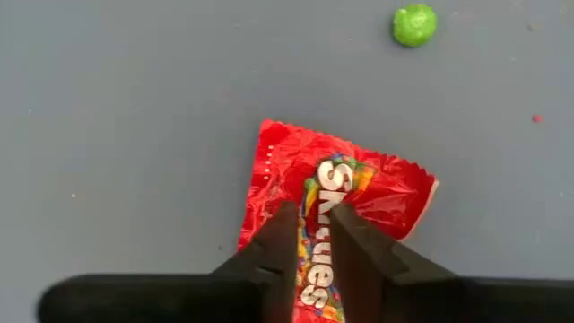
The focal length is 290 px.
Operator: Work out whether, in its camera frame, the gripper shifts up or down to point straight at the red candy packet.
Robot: Up
